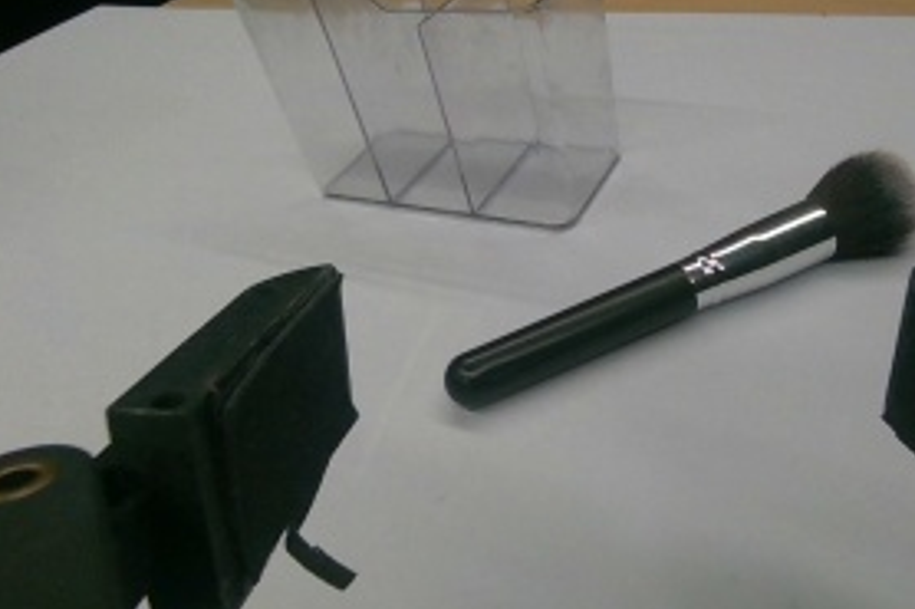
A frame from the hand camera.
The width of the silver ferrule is 1.9 cm.
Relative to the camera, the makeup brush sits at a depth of 22.6 cm.
